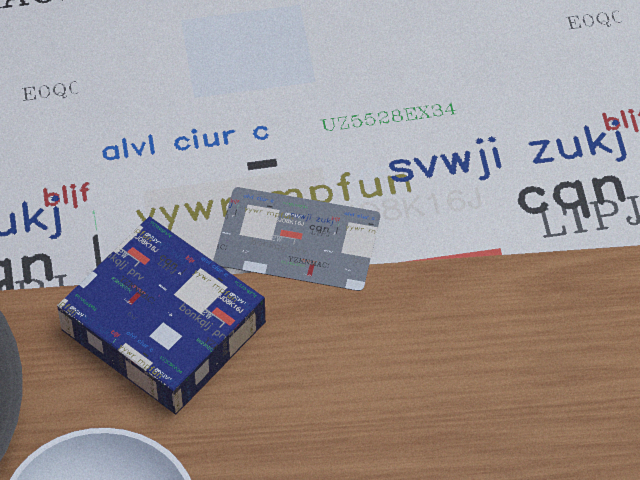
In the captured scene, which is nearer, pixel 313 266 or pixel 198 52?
pixel 313 266

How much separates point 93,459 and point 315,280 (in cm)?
16.8

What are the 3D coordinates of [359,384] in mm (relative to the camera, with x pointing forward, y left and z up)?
(1264, -21, -78)

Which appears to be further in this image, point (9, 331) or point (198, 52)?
point (198, 52)

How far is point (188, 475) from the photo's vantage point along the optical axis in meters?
1.195

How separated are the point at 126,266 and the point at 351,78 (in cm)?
19.7

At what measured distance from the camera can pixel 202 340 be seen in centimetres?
124.7

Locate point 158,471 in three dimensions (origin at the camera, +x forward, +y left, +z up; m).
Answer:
(1.212, 0.084, -0.120)

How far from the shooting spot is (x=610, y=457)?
1.240 m

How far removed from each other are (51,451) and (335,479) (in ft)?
0.493

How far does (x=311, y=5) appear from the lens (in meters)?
1.409

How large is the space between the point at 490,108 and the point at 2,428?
1.147ft

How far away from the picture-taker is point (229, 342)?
4.125 ft

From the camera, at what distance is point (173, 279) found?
126.8cm

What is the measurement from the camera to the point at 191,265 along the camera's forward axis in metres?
1.273

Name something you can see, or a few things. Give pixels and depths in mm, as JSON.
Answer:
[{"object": "box", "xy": [162, 314], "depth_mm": 1256}]

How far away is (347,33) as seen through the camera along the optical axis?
1.397 m
